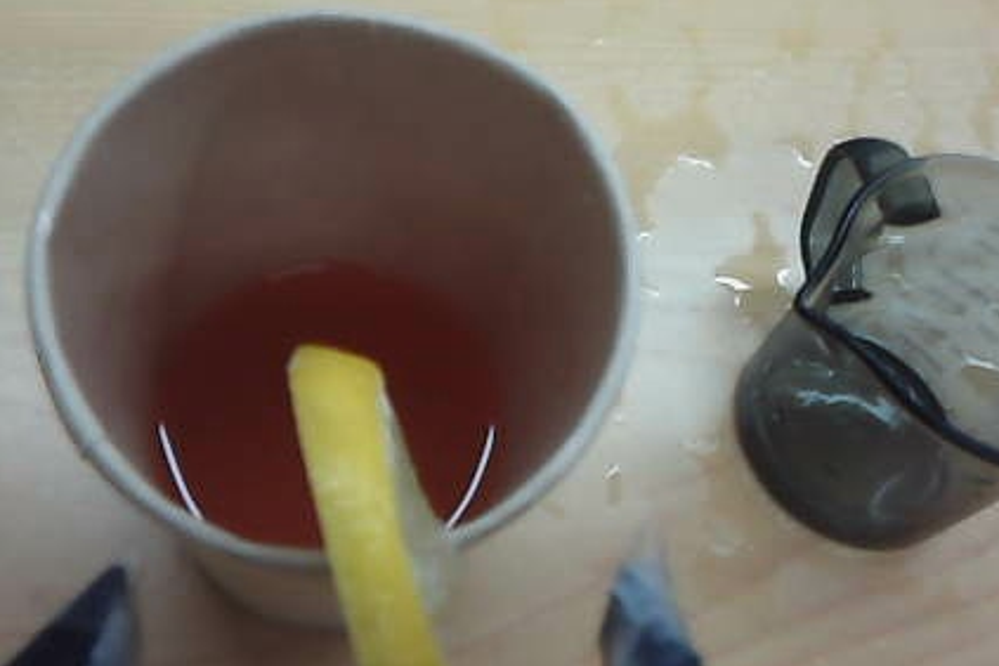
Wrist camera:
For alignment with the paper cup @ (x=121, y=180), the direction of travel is left.
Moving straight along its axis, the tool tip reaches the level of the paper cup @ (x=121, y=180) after 2.3 inches.
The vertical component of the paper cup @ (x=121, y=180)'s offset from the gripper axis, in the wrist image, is 0.4 inches up.
